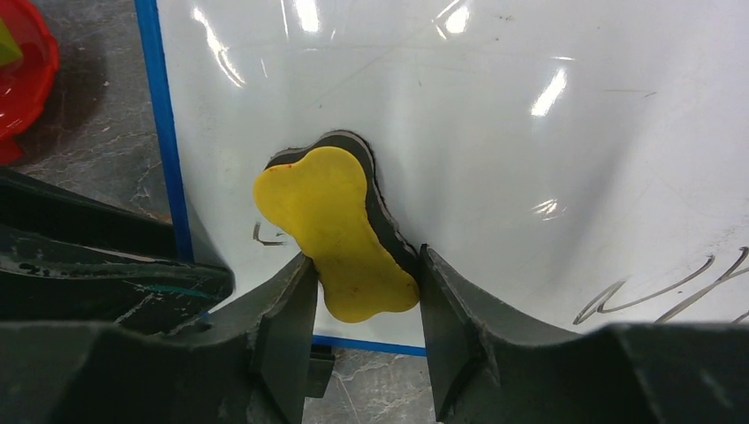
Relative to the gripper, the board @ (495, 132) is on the right.
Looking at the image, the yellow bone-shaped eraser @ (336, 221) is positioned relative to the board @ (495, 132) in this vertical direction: down.
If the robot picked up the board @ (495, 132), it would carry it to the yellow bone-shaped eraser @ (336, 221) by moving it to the left in the frame.
